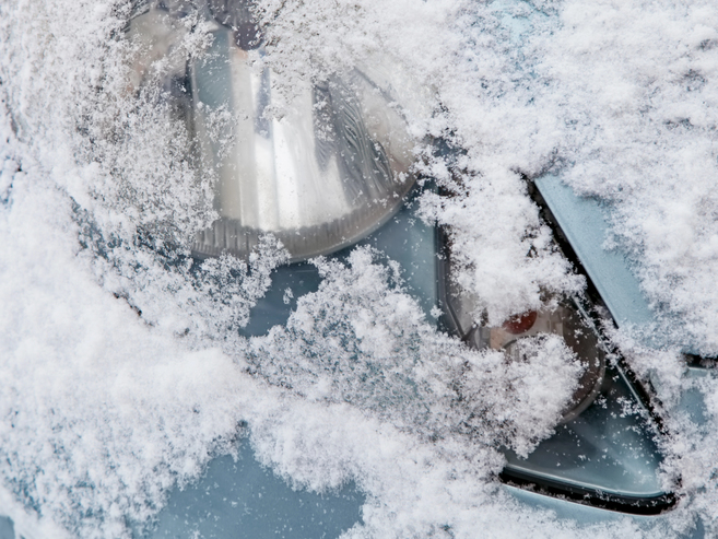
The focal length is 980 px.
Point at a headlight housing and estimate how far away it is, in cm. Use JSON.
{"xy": [248, 127], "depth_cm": 57.8}
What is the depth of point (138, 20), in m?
0.61
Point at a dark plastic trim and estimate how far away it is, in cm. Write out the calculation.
Location: (614, 360)
Opposite edges: (526, 179), (624, 511)
Size in pixels = √((624 − 526)² + (511 − 179)²) = 346 px
Actual size ≈ 19.4 cm
Distance from the camera = focal length × actual size / size in pixels = 980 × 19.4 / 346 = 54.9 cm
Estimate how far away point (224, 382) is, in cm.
61.6
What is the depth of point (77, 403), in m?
0.64
